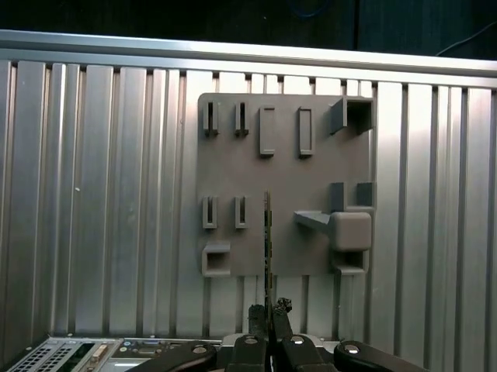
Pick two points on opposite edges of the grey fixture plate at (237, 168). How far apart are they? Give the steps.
Actual size ≈ 21.5 cm
Edges: (283, 95), (283, 274)
Size in the image = 274 − 95 = 179 px
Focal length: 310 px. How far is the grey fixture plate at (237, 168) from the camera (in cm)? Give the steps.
Depth = focal length × actual size ÷ size in the image = 310 × 21.5 ÷ 179 = 37.2 cm
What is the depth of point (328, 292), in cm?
37.6
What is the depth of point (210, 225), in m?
0.340
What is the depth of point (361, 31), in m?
1.246
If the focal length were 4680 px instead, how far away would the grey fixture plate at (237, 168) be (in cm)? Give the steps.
Depth = focal length × actual size ÷ size in the image = 4680 × 21.5 ÷ 179 = 562.1 cm
